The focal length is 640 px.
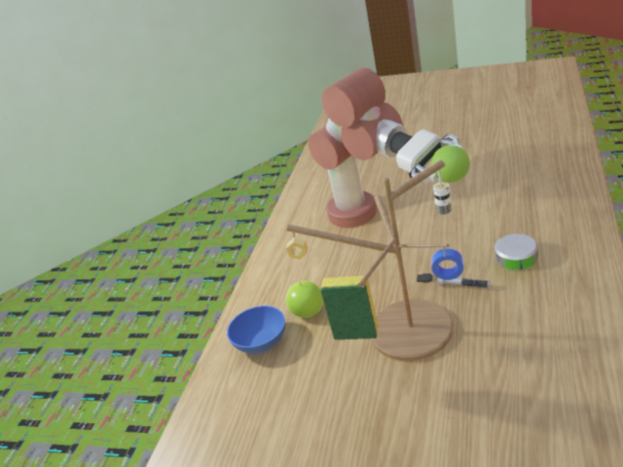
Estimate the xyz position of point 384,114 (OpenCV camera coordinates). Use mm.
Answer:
(153, -250, 1335)

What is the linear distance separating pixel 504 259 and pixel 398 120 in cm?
36.6

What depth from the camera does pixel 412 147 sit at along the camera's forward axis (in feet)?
4.141

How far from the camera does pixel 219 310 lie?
2694mm

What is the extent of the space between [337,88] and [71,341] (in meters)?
1.960

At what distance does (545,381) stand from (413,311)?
0.277 meters

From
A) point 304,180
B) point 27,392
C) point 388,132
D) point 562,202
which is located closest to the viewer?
point 388,132

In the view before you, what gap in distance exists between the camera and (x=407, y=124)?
190.1 centimetres

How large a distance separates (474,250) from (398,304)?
230 millimetres

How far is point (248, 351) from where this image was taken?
46.99 inches

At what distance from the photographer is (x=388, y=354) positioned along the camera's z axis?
3.729 feet

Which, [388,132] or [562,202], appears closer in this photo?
[388,132]

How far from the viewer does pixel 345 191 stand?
1.480 m

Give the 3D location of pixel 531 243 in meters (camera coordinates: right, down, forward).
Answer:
(0.441, 0.020, 1.266)

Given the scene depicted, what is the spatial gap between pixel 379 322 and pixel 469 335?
169 millimetres

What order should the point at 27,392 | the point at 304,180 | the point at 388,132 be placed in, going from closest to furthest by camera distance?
the point at 388,132, the point at 304,180, the point at 27,392

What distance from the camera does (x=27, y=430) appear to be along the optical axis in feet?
7.747

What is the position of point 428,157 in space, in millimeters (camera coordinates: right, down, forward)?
(233, -152, 1260)

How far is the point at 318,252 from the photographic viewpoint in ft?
4.782

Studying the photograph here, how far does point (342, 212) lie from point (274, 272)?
22.3 cm

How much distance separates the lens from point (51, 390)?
8.239 feet

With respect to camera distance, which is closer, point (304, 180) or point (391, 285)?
point (391, 285)
